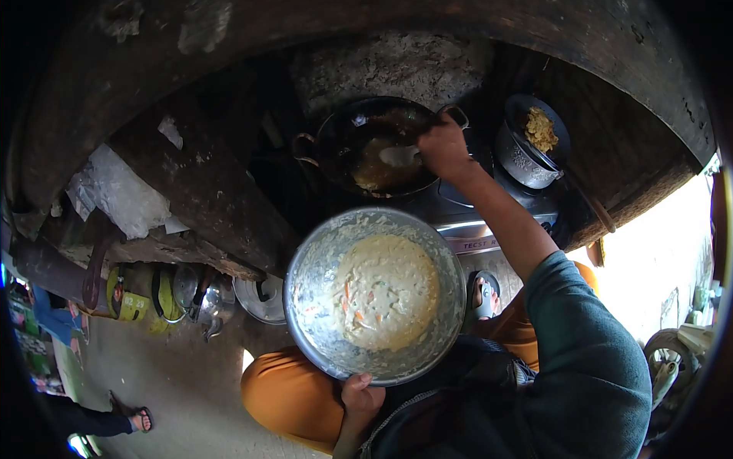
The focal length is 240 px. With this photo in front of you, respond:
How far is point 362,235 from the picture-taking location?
1.224ft

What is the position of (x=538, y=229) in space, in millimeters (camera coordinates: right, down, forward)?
(214, 0, 239)

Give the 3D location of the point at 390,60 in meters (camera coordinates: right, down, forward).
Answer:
(0.068, -0.477, 0.547)

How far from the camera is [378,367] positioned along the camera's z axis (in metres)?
0.276

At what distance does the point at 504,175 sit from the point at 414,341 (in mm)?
458

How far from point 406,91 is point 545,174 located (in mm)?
458

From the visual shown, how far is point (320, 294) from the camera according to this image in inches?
13.48

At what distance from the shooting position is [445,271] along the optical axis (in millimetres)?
335

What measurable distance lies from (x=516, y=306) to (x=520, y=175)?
1.052 ft

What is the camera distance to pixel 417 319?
33.1 cm

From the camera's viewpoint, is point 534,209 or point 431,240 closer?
point 431,240

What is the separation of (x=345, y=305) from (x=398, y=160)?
30.5 centimetres

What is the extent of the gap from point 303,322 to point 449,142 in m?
0.308

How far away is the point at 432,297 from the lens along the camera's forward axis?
1.115ft

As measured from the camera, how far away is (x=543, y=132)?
417mm

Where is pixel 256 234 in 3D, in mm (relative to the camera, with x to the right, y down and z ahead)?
(-131, 6, 262)

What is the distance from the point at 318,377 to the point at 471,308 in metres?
0.481

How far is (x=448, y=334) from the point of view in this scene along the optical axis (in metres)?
0.275

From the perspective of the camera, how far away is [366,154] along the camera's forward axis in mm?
530
